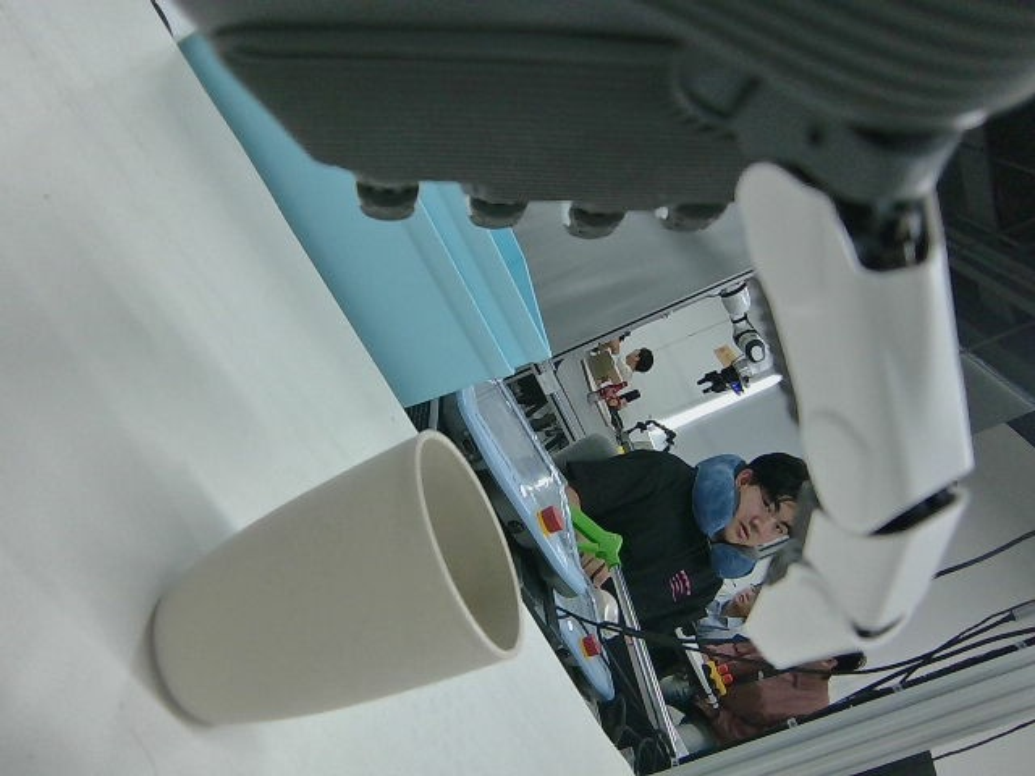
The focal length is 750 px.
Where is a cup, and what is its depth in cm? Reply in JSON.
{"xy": [372, 589], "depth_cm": 21.2}
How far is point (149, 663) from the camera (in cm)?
23.8
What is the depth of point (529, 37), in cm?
7.4
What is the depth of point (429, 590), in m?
0.207
